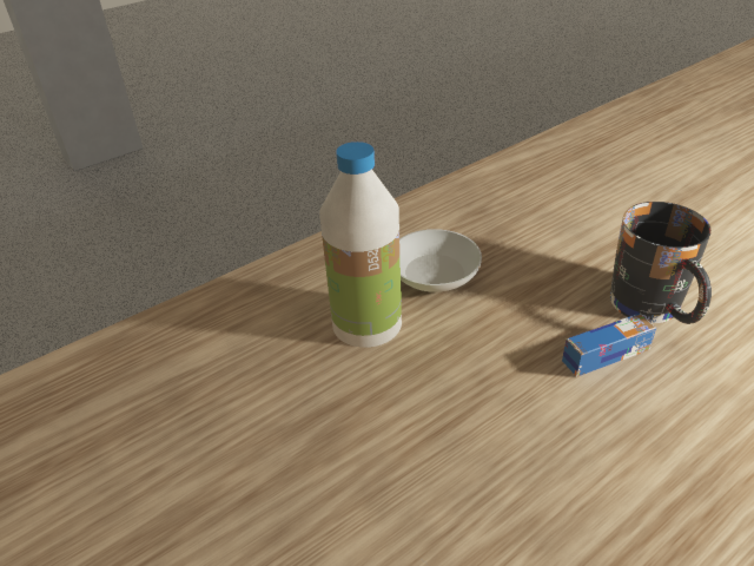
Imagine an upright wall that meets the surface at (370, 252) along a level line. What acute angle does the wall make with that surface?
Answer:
0°
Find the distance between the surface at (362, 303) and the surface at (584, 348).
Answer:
195 mm
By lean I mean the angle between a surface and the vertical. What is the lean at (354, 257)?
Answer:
0°
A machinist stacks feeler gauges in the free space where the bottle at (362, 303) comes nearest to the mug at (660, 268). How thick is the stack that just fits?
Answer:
203 mm
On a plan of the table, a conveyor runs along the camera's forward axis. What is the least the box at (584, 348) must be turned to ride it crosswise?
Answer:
23°
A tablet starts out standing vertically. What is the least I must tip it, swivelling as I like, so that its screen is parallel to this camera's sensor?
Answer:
39°
